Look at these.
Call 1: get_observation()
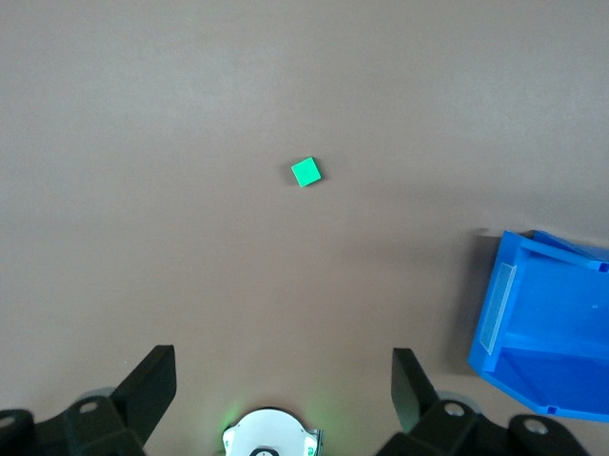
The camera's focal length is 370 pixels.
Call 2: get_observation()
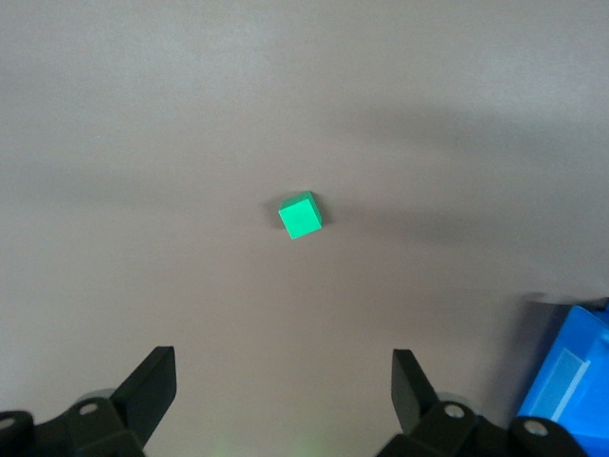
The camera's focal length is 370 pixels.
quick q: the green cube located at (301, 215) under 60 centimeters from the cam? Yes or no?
yes
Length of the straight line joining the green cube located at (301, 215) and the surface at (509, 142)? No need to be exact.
22 centimeters
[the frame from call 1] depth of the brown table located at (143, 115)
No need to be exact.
58 centimeters
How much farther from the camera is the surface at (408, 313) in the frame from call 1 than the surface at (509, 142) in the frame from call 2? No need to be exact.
27 centimeters
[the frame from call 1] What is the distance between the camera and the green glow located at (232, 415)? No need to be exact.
71 centimeters
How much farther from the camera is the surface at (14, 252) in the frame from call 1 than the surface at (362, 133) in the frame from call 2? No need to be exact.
28 centimeters
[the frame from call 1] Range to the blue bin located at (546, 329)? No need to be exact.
63 centimeters
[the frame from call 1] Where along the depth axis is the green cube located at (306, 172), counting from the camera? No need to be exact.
56 centimeters
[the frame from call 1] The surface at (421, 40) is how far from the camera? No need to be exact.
53 centimeters
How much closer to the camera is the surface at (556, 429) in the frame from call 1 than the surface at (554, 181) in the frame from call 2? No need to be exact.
29 centimeters
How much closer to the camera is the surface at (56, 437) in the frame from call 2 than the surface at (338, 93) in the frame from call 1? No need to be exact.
46 centimeters
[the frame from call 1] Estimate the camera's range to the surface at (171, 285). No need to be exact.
65 centimeters
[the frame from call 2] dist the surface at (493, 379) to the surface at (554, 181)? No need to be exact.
26 centimeters
